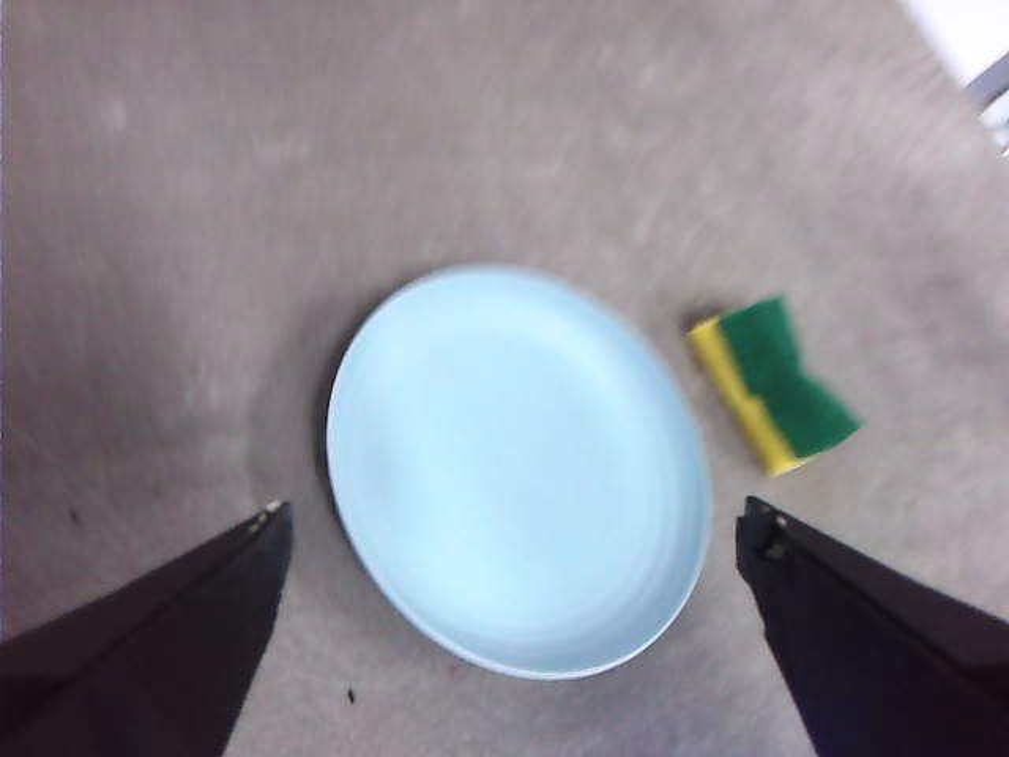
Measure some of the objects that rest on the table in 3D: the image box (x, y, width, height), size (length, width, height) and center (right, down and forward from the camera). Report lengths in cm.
- light blue plate: [326, 265, 385, 413], [19.9, 18.7, 2.5], [1.2, 3.7, 35.5] cm

